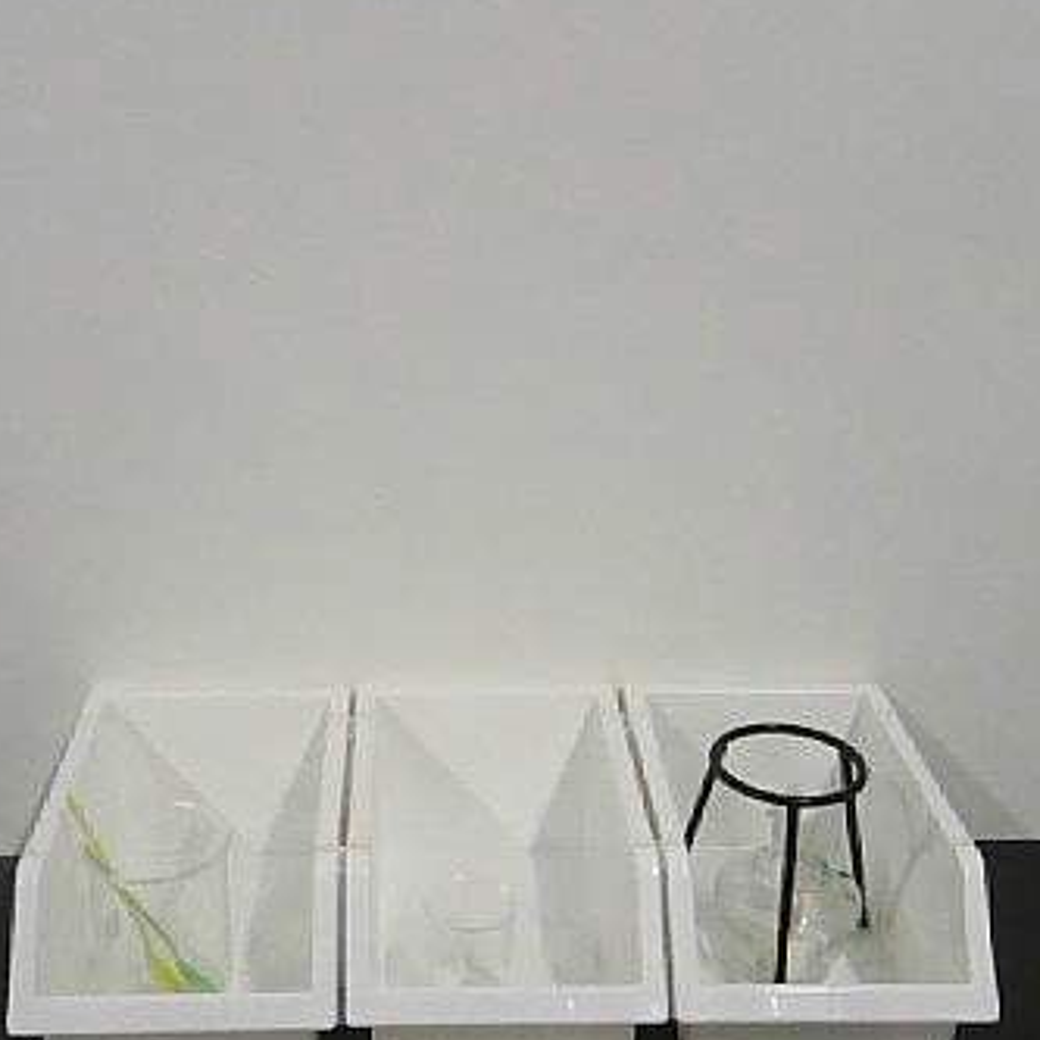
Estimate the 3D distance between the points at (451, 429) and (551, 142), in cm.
16.0
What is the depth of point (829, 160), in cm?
79.8
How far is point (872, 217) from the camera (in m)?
0.81
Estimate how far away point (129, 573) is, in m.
0.88
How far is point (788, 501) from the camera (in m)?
0.87
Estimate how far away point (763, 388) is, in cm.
84.4
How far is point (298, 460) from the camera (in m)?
0.86
